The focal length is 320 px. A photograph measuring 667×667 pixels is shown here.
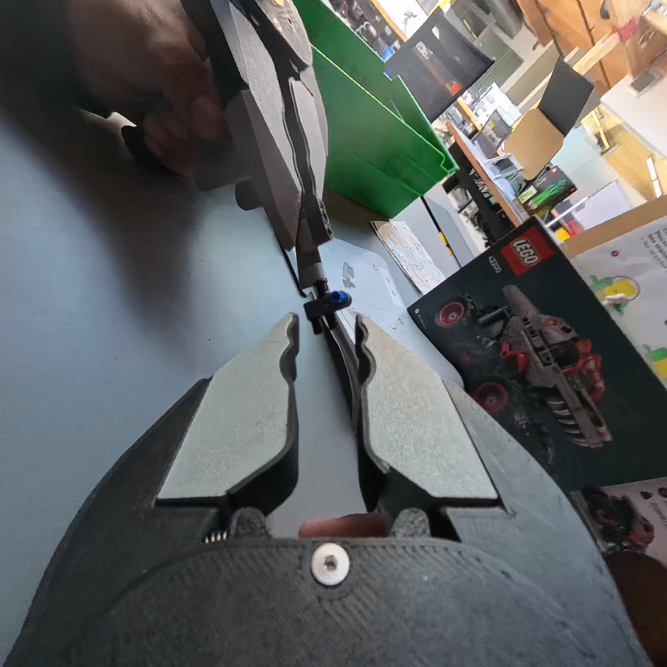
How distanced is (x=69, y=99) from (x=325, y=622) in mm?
309

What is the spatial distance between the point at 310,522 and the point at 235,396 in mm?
110

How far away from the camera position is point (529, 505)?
61 mm

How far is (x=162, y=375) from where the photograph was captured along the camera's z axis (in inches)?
6.15

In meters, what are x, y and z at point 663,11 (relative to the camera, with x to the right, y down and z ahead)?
(4.579, -4.432, 4.676)

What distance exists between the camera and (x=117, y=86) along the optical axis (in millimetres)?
189

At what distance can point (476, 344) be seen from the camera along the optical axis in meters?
0.289

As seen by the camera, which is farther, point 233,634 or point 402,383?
point 402,383

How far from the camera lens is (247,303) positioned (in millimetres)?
216

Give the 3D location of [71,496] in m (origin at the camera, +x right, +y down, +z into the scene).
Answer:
(-0.098, 0.061, 0.113)

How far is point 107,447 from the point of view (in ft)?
0.417

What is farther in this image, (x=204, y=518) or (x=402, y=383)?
(x=402, y=383)

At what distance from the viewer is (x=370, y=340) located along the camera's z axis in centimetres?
11.4

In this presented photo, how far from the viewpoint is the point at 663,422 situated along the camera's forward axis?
20.0 centimetres

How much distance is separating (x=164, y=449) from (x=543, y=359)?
0.891 ft

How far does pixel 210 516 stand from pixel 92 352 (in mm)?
124

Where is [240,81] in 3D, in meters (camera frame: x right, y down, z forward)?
(-0.039, -0.103, 0.135)

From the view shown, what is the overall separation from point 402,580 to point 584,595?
30 millimetres

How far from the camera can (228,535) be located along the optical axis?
6.3cm
